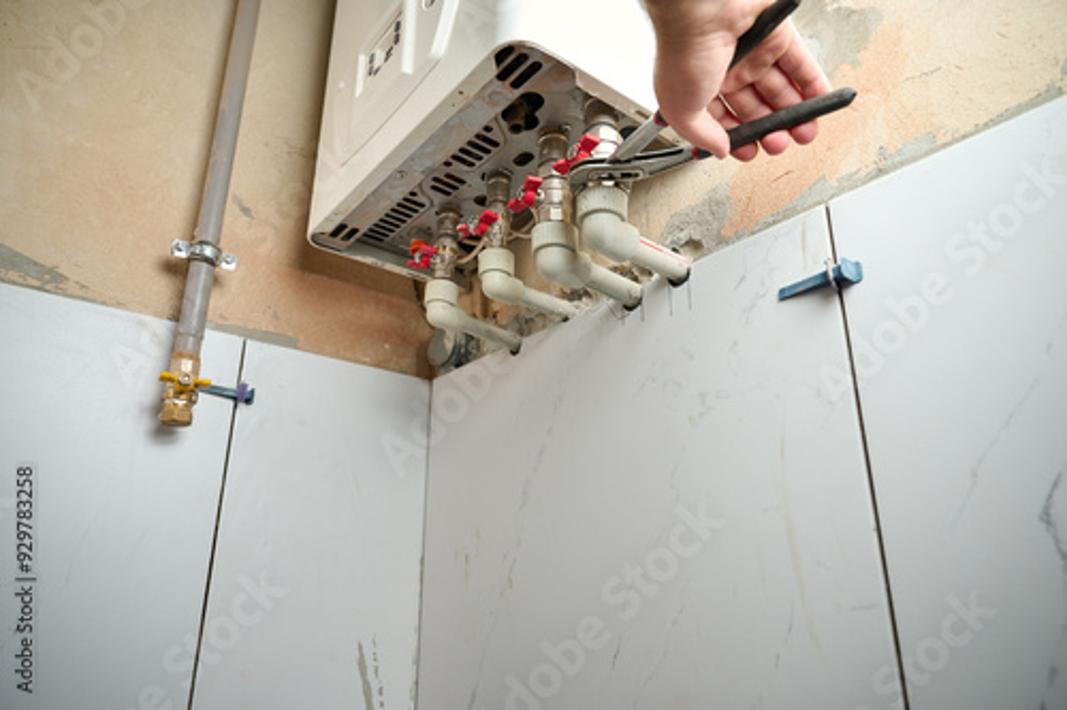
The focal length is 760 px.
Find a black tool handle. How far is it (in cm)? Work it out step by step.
Position in the image: (784, 120)
Endpoints: (694, 154), (854, 92)
Span in pixels = sqrt((854 - 694)**2 + (154 - 92)**2) = 172 px
True span ~ 11.9 cm
Distance = focal length * true span / span in pixels = 760 * 11.9 / 172 = 52.6 cm
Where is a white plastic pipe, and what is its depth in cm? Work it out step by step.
Position in the image: (624, 235)
Endpoints: (579, 197), (683, 282)
Span in pixels = sqrt((683 - 579)**2 + (282 - 197)**2) = 134 px
True span ~ 11.7 cm
Distance = focal length * true span / span in pixels = 760 * 11.7 / 134 = 66.4 cm
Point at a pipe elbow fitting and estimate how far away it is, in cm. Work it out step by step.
Position in the image: (459, 318)
Endpoints: (427, 295), (517, 350)
Span in pixels = sqrt((517 - 427)**2 + (350 - 295)**2) = 105 px
True span ~ 12.0 cm
Distance = focal length * true span / span in pixels = 760 * 12.0 / 105 = 86.9 cm
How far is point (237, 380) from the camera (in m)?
0.874
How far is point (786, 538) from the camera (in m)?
0.569
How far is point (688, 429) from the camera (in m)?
0.660
